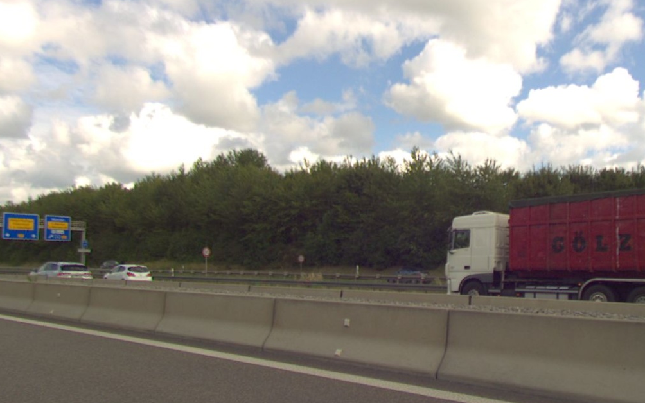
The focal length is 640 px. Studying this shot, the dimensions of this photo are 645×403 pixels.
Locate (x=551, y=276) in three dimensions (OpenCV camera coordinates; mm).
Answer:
(7570, 2402, 20332)

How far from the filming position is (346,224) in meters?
71.8

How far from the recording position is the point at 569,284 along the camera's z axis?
19712 millimetres

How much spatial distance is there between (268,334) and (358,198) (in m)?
63.9

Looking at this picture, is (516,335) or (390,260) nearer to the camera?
(516,335)

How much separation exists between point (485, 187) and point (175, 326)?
50.9 metres

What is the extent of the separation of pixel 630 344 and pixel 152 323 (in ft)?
31.0

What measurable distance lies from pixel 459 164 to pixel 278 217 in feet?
90.4

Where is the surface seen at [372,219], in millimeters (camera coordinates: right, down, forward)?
(5349, 1875, 66935)

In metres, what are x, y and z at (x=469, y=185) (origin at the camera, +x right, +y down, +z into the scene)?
(14.02, -1.49, 59.66)

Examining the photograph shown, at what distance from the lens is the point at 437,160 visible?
2588 inches

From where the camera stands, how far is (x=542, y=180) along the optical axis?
54108 millimetres

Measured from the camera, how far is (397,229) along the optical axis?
64.1 meters

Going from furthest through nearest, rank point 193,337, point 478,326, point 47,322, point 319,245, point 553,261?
point 319,245
point 553,261
point 47,322
point 193,337
point 478,326

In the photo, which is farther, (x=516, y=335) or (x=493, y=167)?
(x=493, y=167)

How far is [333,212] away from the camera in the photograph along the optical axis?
76.9 metres

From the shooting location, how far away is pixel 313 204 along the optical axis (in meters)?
75.8

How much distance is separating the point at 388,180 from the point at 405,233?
7376 mm

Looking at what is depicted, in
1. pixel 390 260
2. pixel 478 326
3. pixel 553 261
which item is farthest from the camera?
pixel 390 260

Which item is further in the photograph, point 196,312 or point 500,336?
point 196,312

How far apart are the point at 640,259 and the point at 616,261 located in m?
0.76

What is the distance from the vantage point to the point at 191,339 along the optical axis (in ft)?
38.1

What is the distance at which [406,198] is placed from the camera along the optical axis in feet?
217
